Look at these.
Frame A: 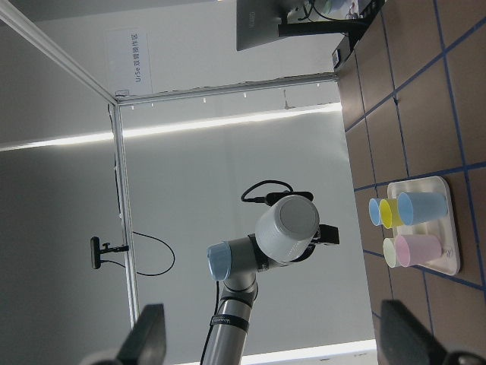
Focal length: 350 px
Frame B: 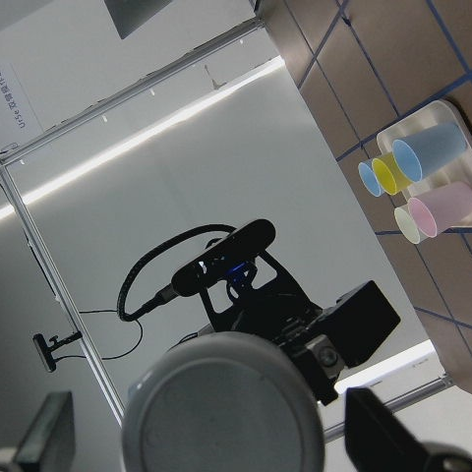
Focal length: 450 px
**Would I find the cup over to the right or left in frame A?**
Right.

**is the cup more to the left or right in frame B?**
Right.

